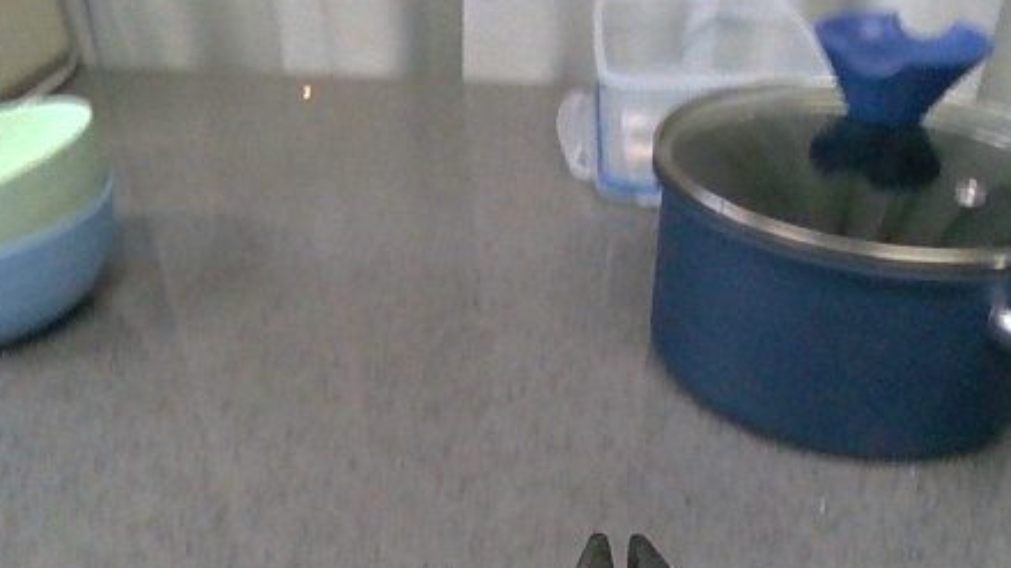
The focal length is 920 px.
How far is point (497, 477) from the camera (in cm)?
33.2
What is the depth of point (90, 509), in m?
0.319
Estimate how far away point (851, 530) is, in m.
0.309
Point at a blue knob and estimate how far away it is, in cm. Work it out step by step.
Position in the image: (892, 72)
Edges: (832, 68), (970, 68)
Size in the image = 970 - 832 = 138 px
Real size ≈ 4.5 cm
Depth = focal length × real size / size in the image = 920 × 4.5 / 138 = 30.0 cm
